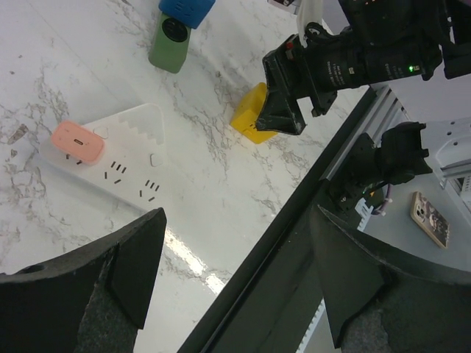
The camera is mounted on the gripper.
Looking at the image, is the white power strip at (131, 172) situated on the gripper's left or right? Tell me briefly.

Left for the white power strip at (131, 172).

